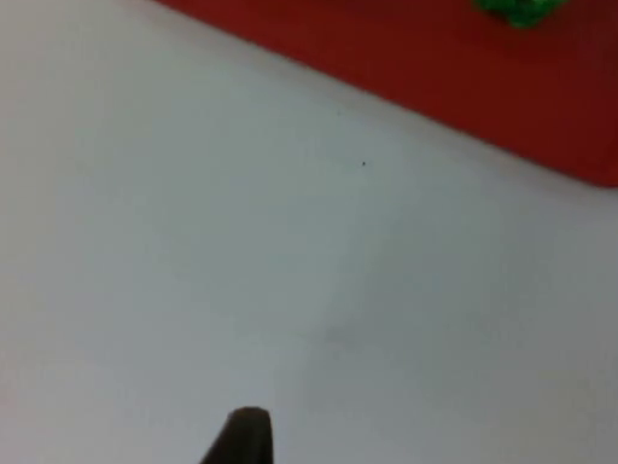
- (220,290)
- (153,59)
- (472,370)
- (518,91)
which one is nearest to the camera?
(472,370)

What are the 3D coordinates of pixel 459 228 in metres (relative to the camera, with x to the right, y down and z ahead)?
(0.080, -0.002, 0.394)

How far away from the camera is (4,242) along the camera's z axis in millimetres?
409

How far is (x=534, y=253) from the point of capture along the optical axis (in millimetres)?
386

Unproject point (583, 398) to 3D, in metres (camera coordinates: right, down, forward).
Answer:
(0.133, 0.081, 0.357)

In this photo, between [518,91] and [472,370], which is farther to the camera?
[518,91]

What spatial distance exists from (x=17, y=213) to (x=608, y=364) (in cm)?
32.3

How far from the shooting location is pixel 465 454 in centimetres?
35.1

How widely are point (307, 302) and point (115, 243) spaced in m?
0.112

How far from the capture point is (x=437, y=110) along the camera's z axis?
41.6cm

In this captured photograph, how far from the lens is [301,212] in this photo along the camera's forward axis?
0.403 meters

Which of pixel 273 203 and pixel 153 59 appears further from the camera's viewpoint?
pixel 153 59

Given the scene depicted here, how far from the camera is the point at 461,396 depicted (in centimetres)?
36.1

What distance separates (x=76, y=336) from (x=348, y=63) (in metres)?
0.215

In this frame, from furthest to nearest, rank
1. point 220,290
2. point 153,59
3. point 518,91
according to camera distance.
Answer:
point 153,59 → point 518,91 → point 220,290

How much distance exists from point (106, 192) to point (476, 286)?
0.210m

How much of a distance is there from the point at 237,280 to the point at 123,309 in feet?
0.203

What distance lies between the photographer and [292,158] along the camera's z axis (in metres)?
0.416

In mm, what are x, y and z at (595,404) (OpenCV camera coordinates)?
(138, 83, 356)

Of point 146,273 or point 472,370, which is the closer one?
point 472,370

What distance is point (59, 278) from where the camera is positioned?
39.9 cm

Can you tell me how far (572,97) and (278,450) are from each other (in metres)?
0.249

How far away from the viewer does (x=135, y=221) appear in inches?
16.07
